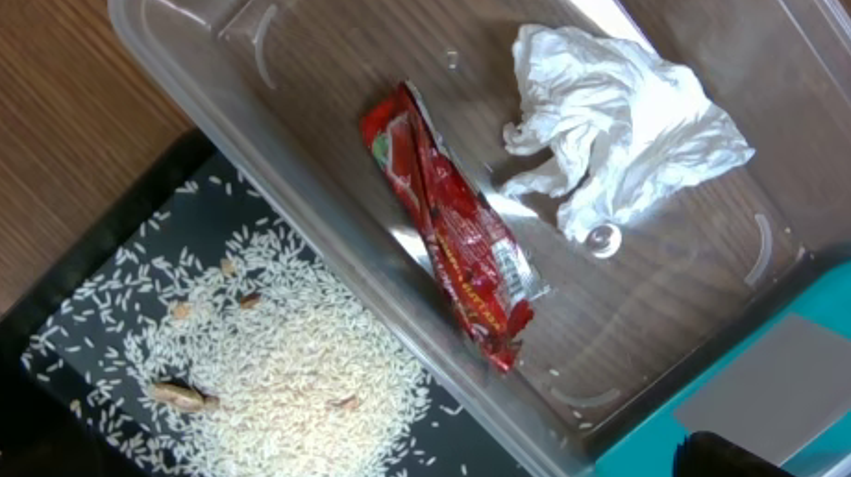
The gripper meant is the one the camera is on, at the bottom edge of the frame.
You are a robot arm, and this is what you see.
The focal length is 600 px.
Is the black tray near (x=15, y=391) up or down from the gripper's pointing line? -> down
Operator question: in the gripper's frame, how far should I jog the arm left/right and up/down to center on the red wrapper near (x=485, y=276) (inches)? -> 1.8 inches to the right / 2.7 inches down
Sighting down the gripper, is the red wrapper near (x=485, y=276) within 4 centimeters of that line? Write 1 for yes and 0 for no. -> 0
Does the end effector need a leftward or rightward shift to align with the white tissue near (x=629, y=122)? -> right
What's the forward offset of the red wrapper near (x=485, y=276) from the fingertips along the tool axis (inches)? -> 7.2 inches
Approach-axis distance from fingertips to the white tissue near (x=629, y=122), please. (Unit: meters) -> 0.173 meters
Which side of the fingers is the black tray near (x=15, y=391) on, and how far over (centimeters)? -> 19.1 centimeters to the left
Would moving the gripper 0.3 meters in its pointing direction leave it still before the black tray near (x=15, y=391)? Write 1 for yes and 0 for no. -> 0
